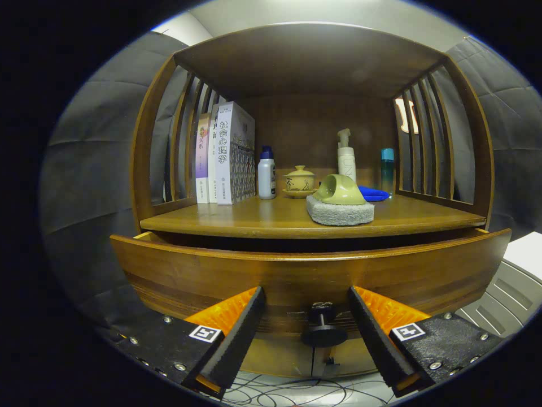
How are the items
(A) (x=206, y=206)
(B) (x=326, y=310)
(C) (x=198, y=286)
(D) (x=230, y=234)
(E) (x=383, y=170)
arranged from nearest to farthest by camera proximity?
(B) (x=326, y=310), (C) (x=198, y=286), (D) (x=230, y=234), (A) (x=206, y=206), (E) (x=383, y=170)

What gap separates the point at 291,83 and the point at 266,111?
0.127 metres

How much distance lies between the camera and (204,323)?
84mm

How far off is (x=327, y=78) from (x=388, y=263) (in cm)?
50.3

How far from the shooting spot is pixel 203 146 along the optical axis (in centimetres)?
37.7

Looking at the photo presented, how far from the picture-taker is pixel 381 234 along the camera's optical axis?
0.167 meters

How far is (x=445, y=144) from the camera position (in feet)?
0.692

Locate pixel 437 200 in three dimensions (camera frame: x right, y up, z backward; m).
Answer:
(0.332, 0.011, -0.263)

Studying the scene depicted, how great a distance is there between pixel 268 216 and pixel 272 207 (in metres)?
0.061

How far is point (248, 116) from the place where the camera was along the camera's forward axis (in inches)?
17.22

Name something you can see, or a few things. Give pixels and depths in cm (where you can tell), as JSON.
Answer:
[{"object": "lidded yellow bowl", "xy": [300, 181], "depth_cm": 40.2}, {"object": "wooden countertop", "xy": [254, 217], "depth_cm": 24.4}, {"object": "small black knob", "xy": [324, 329]}, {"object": "green cup", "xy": [339, 190], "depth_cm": 20.1}, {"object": "grey sponge block", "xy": [340, 213], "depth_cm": 18.8}, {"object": "countertop stand books", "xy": [225, 152], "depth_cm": 35.2}]

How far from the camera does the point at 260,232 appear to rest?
192 millimetres

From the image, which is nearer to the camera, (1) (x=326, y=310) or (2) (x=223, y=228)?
(1) (x=326, y=310)

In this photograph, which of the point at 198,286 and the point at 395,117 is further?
the point at 395,117

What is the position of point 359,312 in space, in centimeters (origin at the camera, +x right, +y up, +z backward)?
(5.6, -8.5, -9.3)

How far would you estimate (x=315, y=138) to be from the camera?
0.494 m

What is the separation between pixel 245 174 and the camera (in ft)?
1.457

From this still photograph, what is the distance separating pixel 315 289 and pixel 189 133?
15.99 inches
